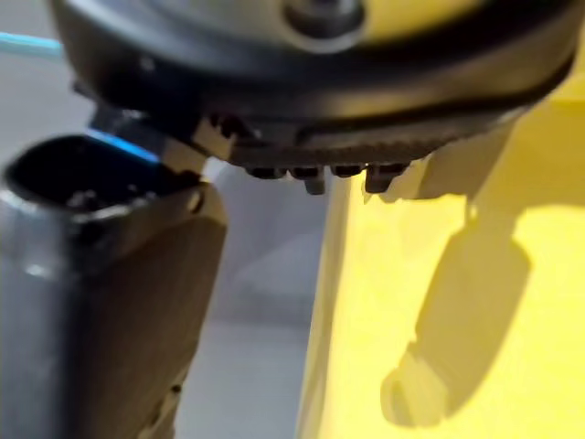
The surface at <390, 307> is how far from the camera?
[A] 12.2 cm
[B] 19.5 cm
[B] 19.5 cm
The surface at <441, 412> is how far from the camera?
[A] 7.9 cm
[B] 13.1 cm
[B] 13.1 cm
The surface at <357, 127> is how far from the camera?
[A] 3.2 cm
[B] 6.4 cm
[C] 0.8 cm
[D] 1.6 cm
[B] 6.4 cm
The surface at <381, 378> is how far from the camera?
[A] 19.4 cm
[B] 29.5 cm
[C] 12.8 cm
[A] 19.4 cm
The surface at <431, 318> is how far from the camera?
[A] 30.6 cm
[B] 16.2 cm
[B] 16.2 cm
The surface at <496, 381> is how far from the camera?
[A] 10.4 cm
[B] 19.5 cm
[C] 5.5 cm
[A] 10.4 cm
